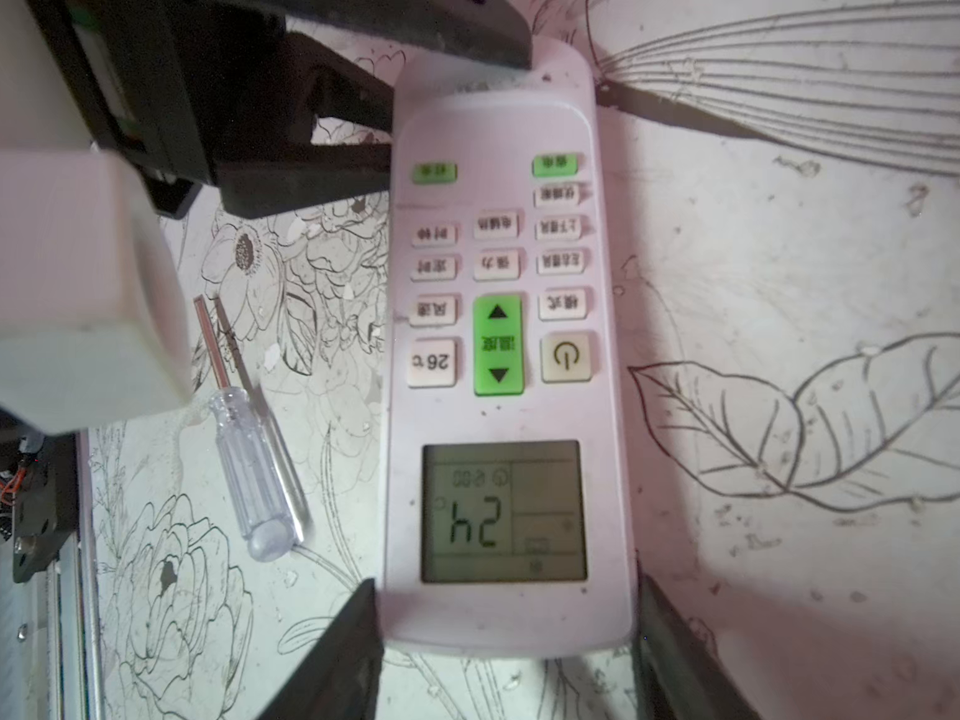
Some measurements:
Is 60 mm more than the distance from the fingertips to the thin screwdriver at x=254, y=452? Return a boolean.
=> false
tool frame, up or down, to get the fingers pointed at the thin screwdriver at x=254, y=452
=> down
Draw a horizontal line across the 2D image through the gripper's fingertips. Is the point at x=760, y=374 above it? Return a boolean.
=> true
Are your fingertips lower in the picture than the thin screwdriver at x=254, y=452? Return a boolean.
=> true
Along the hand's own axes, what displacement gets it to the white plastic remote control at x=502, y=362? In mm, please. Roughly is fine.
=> 1 mm to the right; 44 mm up; 25 mm forward
